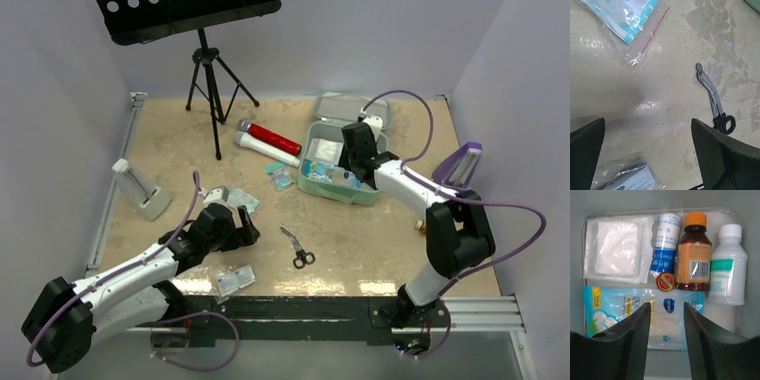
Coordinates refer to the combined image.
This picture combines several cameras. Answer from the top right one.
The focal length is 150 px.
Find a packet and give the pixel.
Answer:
[630, 180]

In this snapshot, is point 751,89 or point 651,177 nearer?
point 651,177

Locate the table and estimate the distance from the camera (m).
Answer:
(647, 122), 0.198 m

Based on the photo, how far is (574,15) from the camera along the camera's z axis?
0.457 feet

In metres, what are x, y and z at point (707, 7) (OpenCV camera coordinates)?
(0.059, -0.122, 0.216)

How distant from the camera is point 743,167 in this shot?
6.5 centimetres

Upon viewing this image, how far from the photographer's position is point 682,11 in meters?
0.20

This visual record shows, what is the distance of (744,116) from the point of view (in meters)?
0.30

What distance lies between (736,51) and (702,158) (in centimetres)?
20.8

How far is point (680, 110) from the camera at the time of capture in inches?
8.72

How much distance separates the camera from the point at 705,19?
21.8cm

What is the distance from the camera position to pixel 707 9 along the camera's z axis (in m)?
0.22

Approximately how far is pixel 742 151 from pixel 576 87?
150 mm

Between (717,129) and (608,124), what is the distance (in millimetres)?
179

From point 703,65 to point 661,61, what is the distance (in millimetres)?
72

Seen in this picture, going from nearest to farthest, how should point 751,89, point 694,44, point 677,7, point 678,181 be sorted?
point 677,7, point 694,44, point 678,181, point 751,89

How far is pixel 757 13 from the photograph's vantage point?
27.2cm

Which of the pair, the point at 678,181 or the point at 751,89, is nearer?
the point at 678,181

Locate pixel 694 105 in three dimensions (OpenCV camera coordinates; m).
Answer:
(0.044, 0.016, 0.234)
